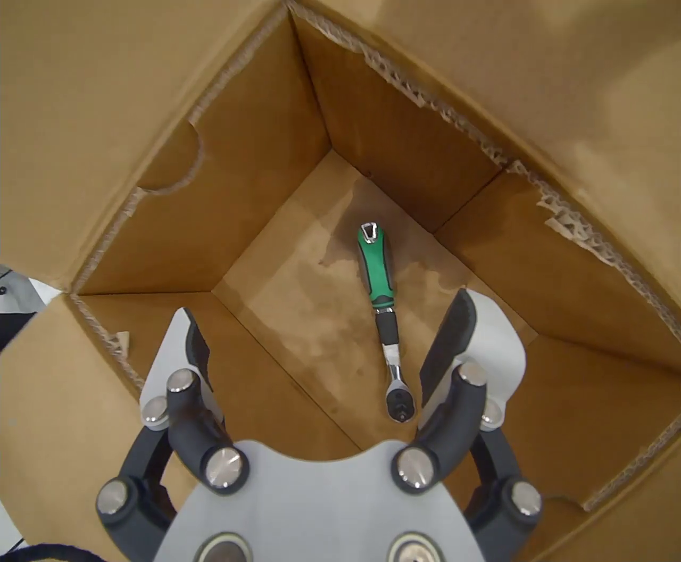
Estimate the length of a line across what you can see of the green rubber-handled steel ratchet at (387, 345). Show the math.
True size ≈ 19.7 cm
Edges: (368, 222), (400, 422)
Apparent size = √((400 - 368)² + (422 - 222)²) = 203 px
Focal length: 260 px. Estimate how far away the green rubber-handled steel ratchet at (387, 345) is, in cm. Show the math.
Distance from the camera = focal length · true size / apparent size = 260 · 19.7 / 203 = 25.2 cm
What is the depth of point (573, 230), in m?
0.112
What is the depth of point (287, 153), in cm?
23.1
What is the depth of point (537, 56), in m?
0.092
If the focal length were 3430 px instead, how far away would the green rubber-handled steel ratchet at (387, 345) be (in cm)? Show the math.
Distance from the camera = focal length · true size / apparent size = 3430 · 19.7 / 203 = 332.9 cm
